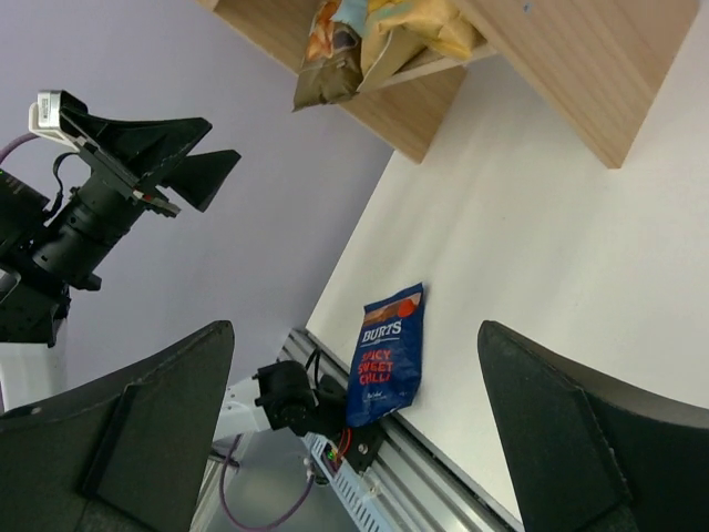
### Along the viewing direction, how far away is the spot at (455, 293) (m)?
0.596 m.

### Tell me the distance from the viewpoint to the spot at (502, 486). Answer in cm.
43.2 cm.

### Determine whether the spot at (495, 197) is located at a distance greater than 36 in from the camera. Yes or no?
No.

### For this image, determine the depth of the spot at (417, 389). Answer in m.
0.574 m.

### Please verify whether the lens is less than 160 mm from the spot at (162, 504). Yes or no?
Yes.

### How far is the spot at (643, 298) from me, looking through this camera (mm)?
398 mm.

